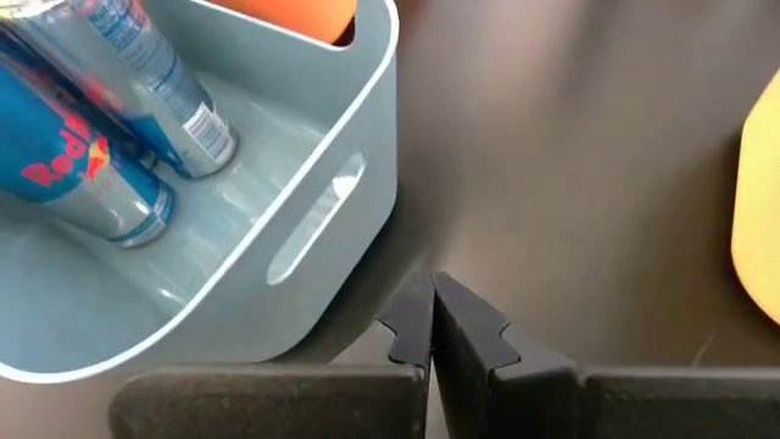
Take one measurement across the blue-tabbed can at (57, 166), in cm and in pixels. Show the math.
Physical span ~ 5.1 cm
Edge pixels: (27, 200), (94, 127)
Span in pixels = sqrt((94 - 27)**2 + (200 - 127)**2) = 99 px
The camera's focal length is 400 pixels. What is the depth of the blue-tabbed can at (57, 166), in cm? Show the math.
Depth = focal length * physical span / span in pixels = 400 * 5.1 / 99 = 20.6 cm
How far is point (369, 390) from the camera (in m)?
0.035
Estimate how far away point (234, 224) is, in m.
0.271
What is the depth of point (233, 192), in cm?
28.1
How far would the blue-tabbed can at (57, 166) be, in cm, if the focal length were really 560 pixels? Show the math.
Depth = focal length * physical span / span in pixels = 560 * 5.1 / 99 = 28.8 cm
